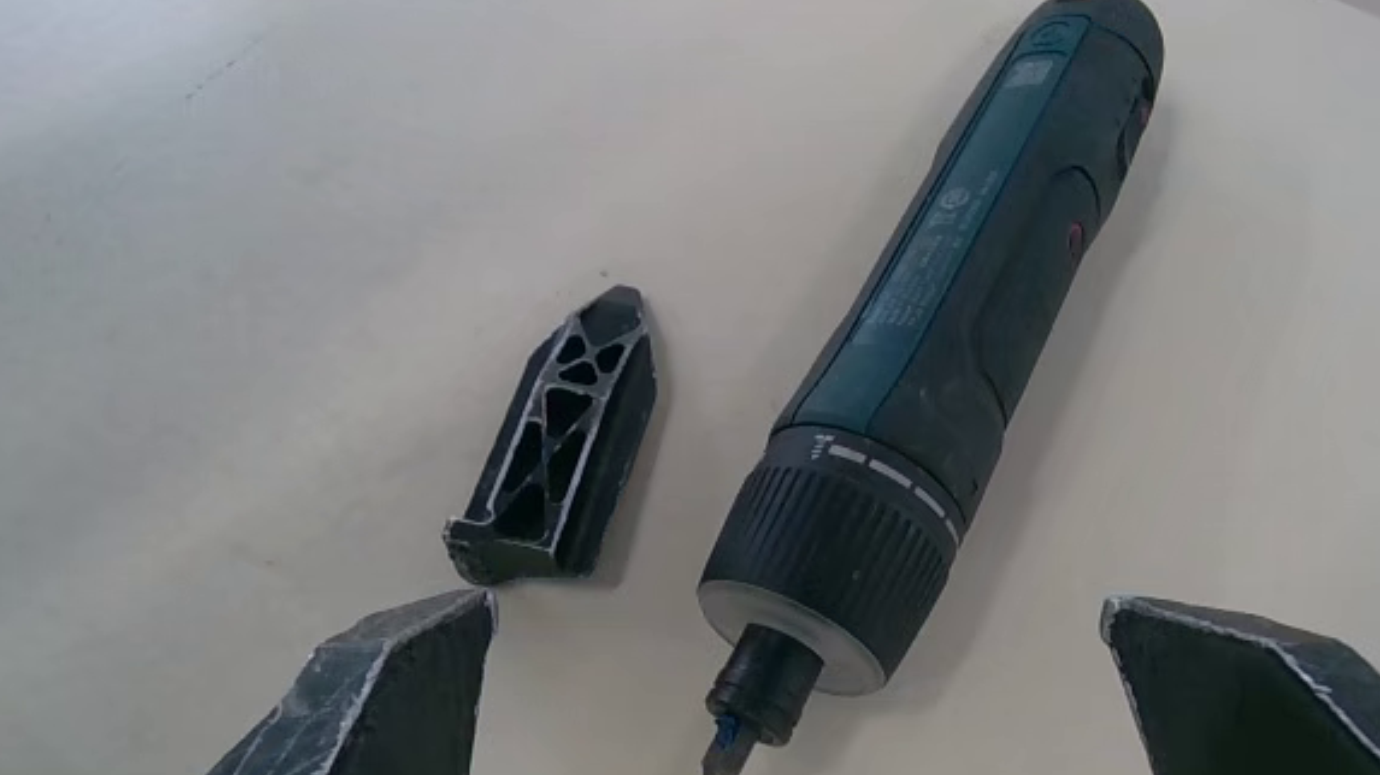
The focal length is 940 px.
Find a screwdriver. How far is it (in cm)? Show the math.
Pixel: (853, 509)
Edges: (761, 458), (955, 555)
Size in the image = √((955 - 761)² + (555 - 458)²) = 217 px
Actual size ≈ 3.8 cm
Depth = focal length · actual size / size in the image = 940 · 3.8 / 217 = 16.5 cm
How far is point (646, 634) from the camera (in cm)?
16.7
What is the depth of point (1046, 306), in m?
0.19
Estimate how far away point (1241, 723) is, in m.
0.08
